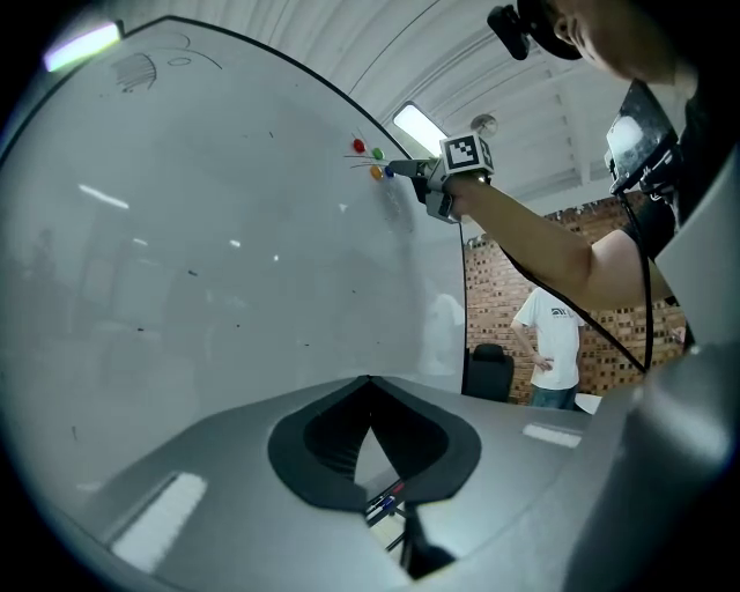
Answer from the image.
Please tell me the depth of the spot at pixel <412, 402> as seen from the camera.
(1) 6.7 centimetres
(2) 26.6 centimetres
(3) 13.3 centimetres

(1) 6.7 centimetres

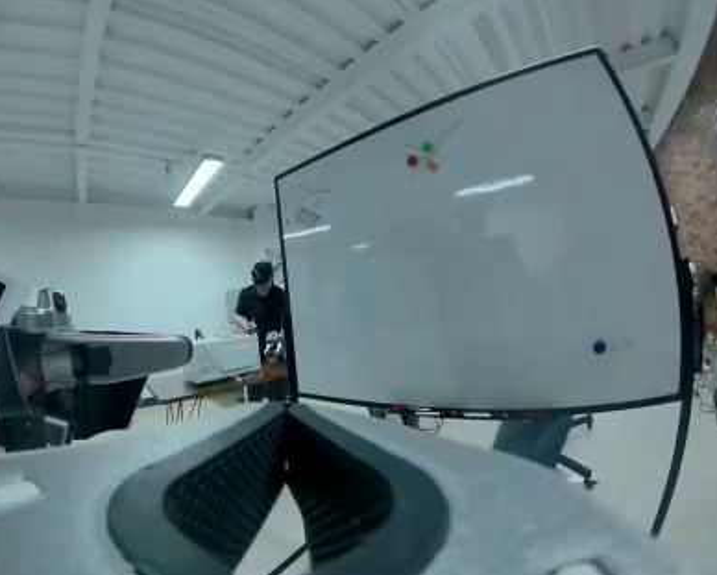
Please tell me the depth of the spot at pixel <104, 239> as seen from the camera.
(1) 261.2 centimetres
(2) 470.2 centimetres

(1) 261.2 centimetres

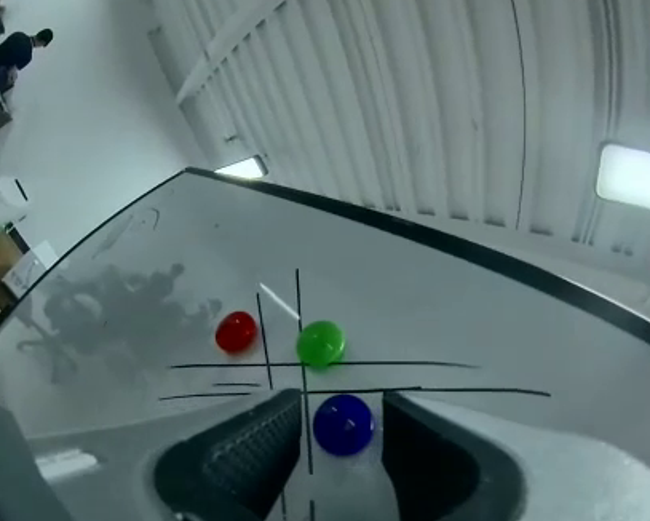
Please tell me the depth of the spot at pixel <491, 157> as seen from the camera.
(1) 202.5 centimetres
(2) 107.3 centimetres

(2) 107.3 centimetres

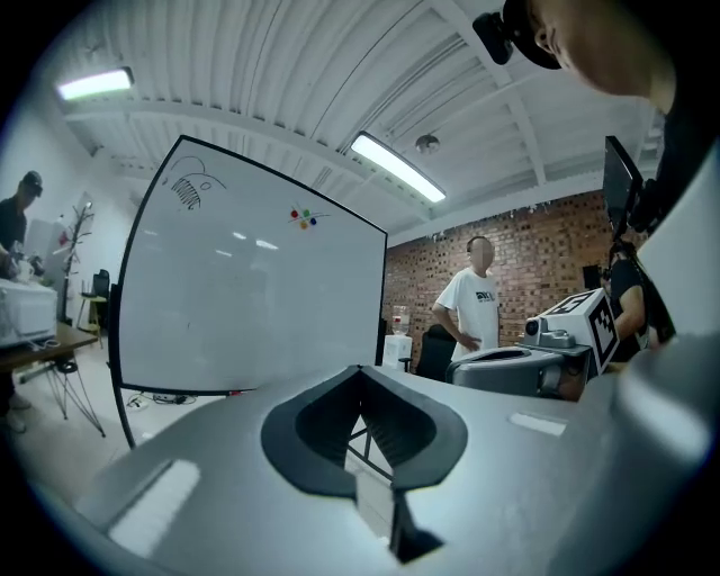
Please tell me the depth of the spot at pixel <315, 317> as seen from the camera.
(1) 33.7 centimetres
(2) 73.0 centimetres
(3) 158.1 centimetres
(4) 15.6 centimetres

(2) 73.0 centimetres

